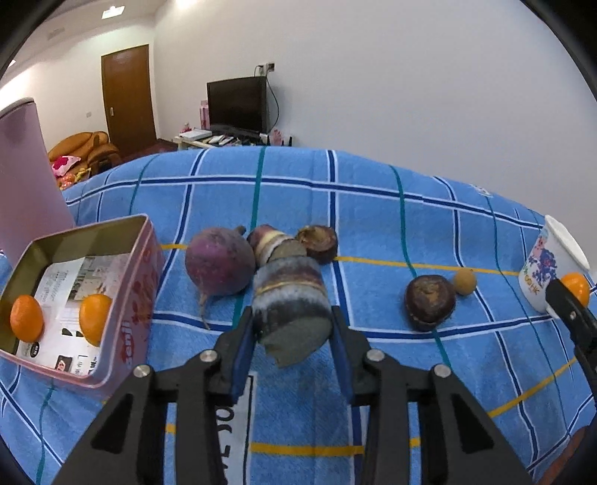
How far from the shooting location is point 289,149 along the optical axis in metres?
0.250

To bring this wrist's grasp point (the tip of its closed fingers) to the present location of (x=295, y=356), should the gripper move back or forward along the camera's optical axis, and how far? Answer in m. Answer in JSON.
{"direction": "back", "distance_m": 0.024}

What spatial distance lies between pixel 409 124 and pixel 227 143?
4.187 ft

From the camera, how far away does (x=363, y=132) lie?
44.37 inches

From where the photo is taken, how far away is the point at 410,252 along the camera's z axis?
0.221 m

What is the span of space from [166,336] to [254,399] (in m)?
0.079

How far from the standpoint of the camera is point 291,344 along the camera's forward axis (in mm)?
99

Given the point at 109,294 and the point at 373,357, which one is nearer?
the point at 373,357

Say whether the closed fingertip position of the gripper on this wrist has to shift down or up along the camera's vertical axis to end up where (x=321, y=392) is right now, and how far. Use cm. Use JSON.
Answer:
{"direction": "down", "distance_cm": 4.8}

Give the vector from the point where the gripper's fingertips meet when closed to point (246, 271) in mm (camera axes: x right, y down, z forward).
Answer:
(-32, -24, 26)

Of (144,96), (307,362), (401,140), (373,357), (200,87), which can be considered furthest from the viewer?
(144,96)

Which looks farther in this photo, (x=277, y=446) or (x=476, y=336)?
(x=476, y=336)

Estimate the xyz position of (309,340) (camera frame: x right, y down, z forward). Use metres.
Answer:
(0.008, 0.039, 0.101)

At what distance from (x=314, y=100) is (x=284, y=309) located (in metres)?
1.521

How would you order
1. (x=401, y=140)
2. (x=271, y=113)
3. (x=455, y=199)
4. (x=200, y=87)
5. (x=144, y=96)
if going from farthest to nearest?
1. (x=144, y=96)
2. (x=200, y=87)
3. (x=271, y=113)
4. (x=401, y=140)
5. (x=455, y=199)

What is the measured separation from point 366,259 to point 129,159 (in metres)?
4.154

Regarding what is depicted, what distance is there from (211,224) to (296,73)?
1.521 meters

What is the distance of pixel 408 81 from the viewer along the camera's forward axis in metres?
0.792

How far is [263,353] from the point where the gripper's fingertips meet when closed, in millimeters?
37

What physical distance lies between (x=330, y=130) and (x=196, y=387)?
58.57 inches

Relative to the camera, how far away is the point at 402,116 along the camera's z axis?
36.47 inches

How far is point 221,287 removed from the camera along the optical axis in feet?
0.495

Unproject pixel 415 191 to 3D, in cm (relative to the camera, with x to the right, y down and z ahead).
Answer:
(14.2, -7.3, 23.0)

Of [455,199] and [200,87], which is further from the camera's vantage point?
[200,87]

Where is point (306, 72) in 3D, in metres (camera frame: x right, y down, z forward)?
(0.087, -1.180, 1.125)

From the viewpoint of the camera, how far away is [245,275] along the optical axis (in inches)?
6.19

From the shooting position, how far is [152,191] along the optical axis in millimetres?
229
